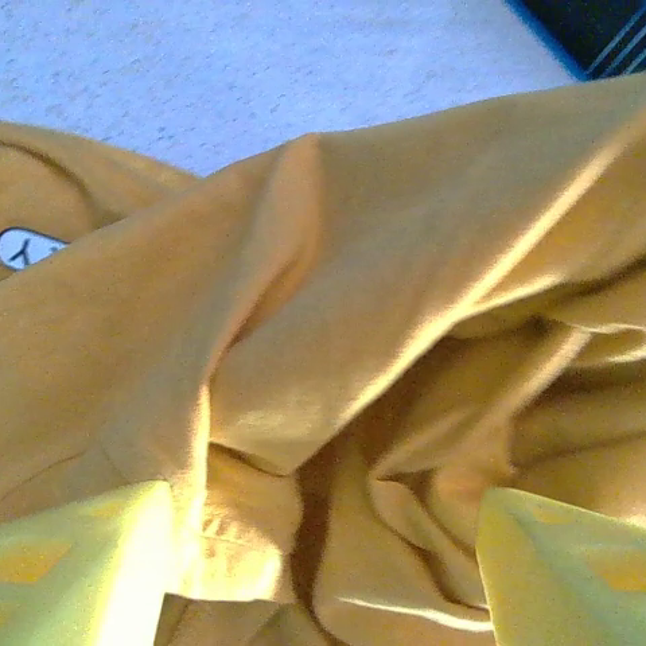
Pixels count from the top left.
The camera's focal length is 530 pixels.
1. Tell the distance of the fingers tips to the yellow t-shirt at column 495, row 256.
2.5 in
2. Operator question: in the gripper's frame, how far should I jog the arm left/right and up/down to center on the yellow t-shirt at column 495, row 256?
right: 1.4 in / up: 1.4 in
